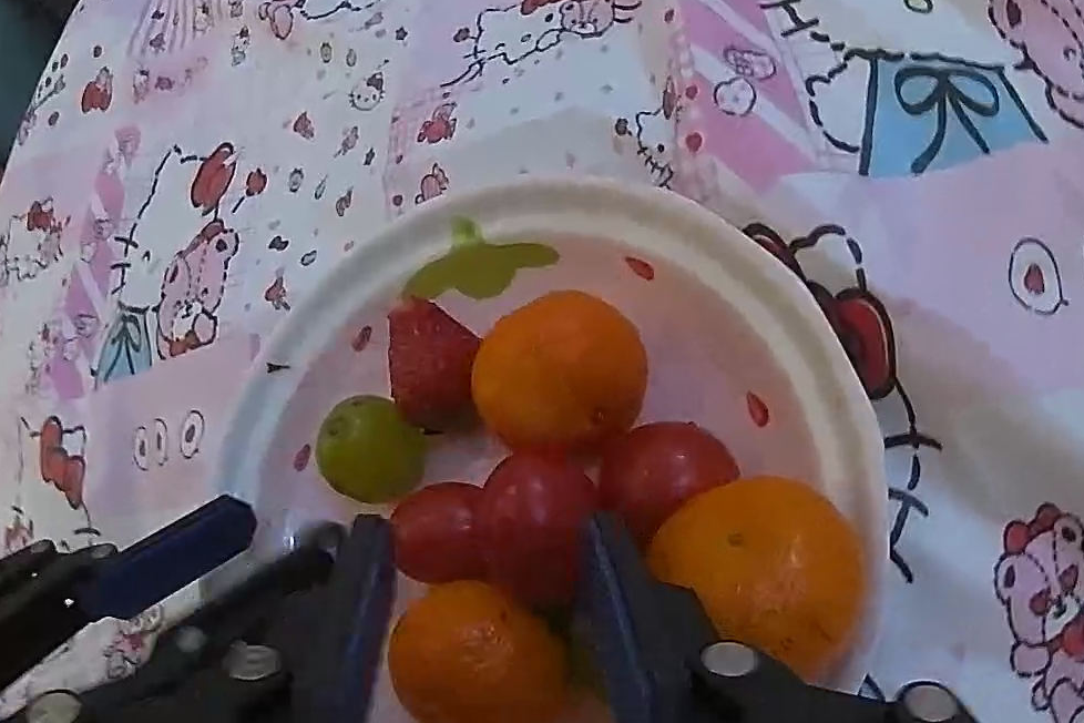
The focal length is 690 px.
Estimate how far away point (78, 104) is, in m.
0.365
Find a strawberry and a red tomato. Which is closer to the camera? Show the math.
Strawberry: pixel (430, 346), depth ≈ 18.8 cm
Red tomato: pixel (541, 501), depth ≈ 14.8 cm
Compare the depths: 14.8 < 18.8
Answer: red tomato
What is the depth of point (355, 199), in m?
0.238
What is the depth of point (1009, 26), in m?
0.124
